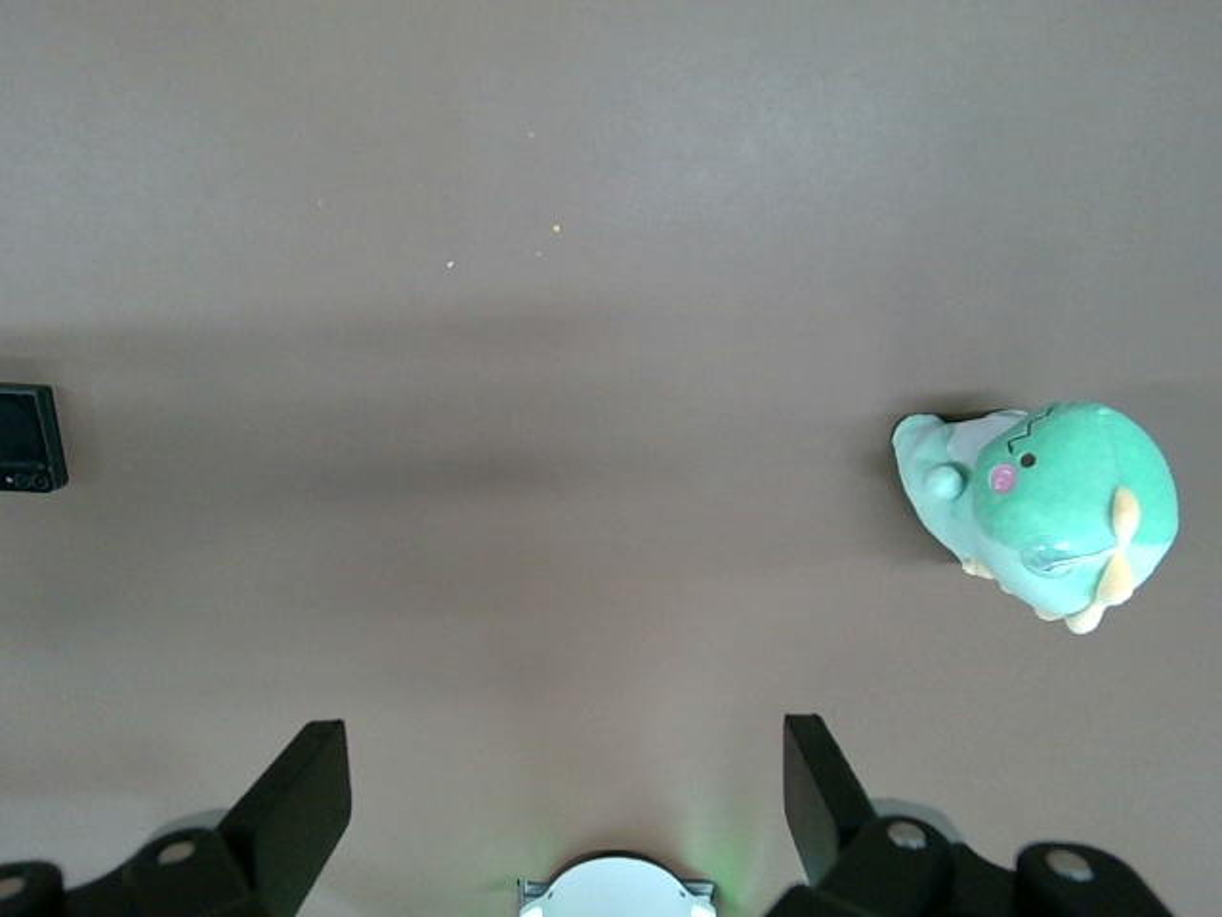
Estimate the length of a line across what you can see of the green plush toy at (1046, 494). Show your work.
True span: about 18.2 cm
Edges: (920, 415), (1157, 563)
Apparent span = sqrt((1157 - 920)^2 + (563 - 415)^2) = 279 px
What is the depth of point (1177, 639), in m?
0.61
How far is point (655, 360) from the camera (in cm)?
54.6
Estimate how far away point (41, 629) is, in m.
0.63
